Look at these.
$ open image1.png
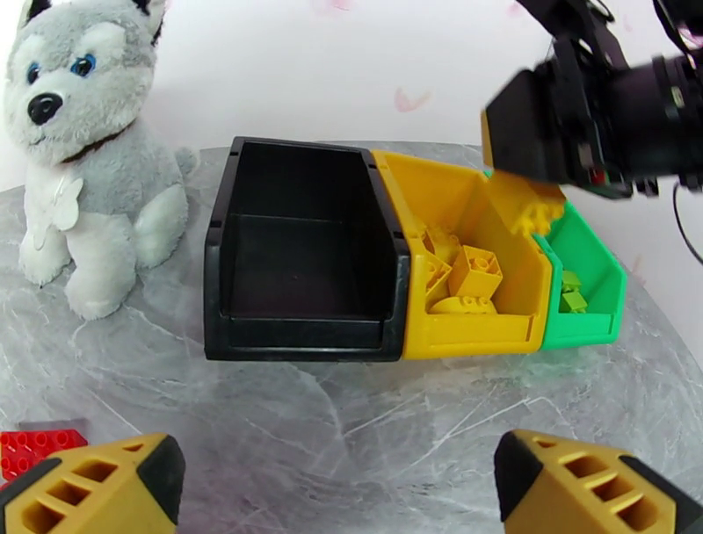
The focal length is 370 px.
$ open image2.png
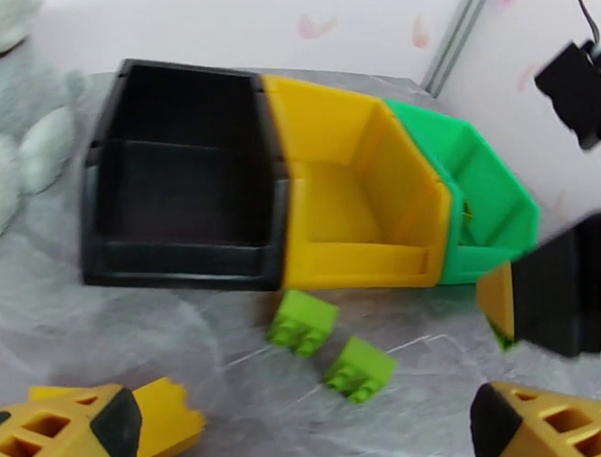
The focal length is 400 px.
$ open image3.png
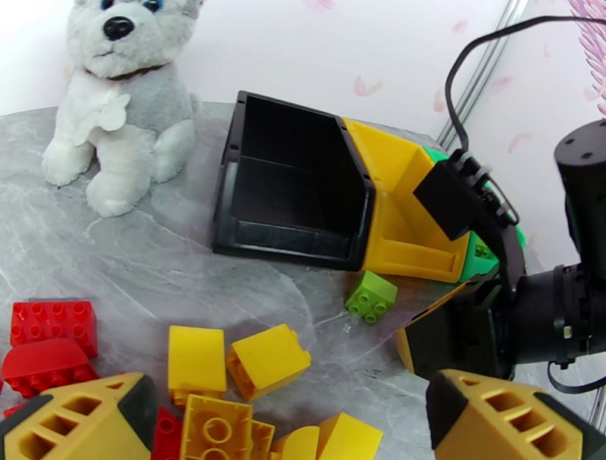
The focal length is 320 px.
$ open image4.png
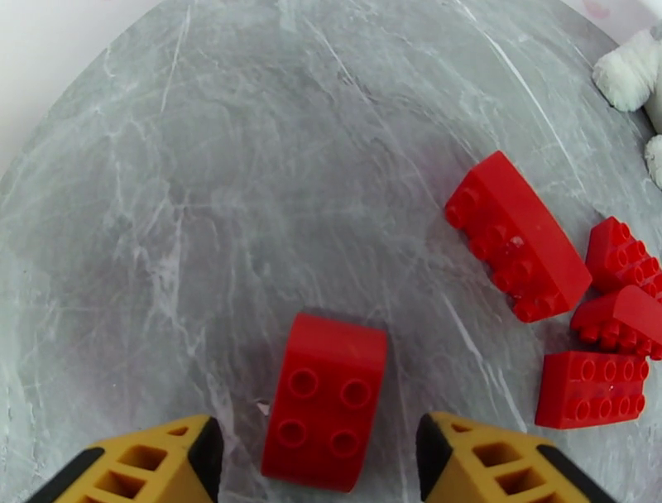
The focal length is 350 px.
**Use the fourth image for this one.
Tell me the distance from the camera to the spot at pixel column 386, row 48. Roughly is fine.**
Roughly 172 millimeters

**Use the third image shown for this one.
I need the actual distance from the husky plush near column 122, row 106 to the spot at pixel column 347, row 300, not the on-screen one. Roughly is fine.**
Roughly 230 millimeters

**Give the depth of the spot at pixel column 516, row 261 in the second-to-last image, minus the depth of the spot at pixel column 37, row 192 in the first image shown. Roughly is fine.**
-24 millimeters

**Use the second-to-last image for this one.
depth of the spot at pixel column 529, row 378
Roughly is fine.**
Roughly 263 millimeters

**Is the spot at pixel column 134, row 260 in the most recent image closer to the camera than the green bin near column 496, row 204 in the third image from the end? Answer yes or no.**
Yes

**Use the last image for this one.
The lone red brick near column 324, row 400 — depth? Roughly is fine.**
Roughly 100 millimeters

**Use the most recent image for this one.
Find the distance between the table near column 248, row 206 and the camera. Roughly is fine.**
Roughly 141 millimeters

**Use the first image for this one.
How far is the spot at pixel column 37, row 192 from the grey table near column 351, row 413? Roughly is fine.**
Roughly 263 millimeters

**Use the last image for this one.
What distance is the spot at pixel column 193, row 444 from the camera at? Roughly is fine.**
Roughly 70 millimeters

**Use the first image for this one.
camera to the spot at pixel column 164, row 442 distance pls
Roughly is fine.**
Roughly 82 millimeters

